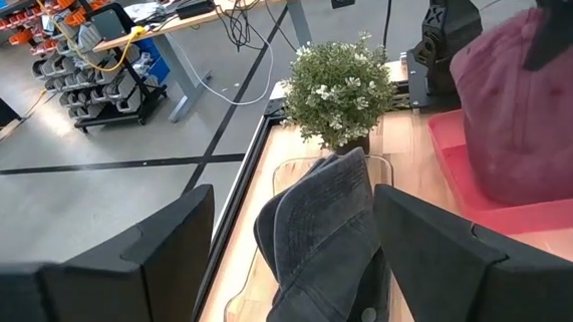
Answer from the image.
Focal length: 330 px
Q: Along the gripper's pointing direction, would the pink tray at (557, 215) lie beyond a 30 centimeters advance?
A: no
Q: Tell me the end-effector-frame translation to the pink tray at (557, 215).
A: right 32.9 centimeters / down 15.1 centimeters / forward 23.0 centimeters
